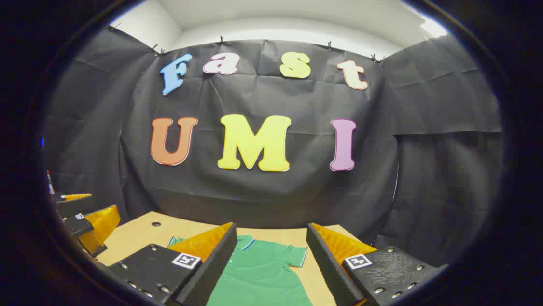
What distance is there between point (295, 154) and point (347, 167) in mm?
302

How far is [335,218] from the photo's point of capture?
760mm

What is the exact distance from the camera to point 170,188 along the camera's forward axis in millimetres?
693

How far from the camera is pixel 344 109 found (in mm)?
821

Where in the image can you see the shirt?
[256,278]

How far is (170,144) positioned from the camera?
725 mm

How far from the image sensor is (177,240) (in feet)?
1.532

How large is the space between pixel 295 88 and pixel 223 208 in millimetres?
851

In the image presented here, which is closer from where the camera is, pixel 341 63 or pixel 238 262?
pixel 238 262

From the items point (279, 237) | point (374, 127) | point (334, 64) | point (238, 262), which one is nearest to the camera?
point (238, 262)

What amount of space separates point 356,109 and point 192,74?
105.9cm

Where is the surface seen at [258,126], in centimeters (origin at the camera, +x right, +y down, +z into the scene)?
(-6.6, -15.4, 78.3)

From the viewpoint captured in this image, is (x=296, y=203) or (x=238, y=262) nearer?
(x=238, y=262)

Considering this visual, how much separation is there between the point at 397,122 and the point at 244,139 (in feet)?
3.292

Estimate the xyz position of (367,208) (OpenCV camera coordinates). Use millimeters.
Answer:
(580, 378, 757)

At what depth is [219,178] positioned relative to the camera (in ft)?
2.384

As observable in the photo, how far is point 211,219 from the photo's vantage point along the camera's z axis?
0.708m

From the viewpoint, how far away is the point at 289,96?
2.723 ft
